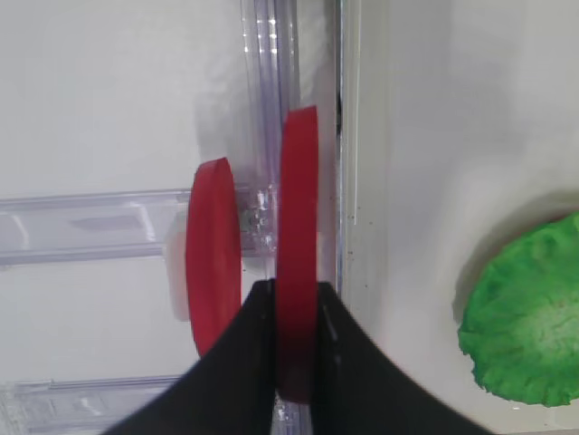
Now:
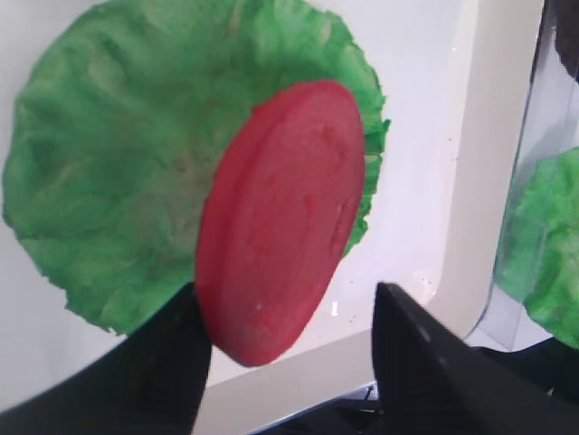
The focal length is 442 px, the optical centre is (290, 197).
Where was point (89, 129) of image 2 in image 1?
[520, 280]
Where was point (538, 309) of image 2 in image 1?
out of view
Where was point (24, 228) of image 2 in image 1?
[469, 326]
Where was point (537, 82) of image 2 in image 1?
out of view
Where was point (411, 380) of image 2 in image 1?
on the gripper
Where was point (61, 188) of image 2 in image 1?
[493, 308]
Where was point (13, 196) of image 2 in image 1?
[469, 309]
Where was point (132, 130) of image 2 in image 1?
[542, 282]
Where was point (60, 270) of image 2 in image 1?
[475, 350]
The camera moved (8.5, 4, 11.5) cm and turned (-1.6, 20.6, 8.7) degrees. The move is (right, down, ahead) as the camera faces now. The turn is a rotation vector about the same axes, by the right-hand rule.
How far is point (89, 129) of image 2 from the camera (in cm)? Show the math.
In image 1: (520, 280)
Lens distortion: small
Without the rotation = (520, 280) rotated by (1.6, -20.6, -8.7) degrees = (351, 238)
Shift in x = 351 - 89 = 262 px
Pixels from centre = 351 - 290 = 61 px
Depth = (focal length * move right - pixels from centre * move ahead) / shift = (442 * 8.5 - 61 * 11.5) / 262 = (3757 - 701.5) / 262 = 3055.5 / 262 = 11.7 cm
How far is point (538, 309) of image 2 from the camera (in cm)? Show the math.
In image 1: out of view, so can't triangulate
Depth: about 25.2 cm
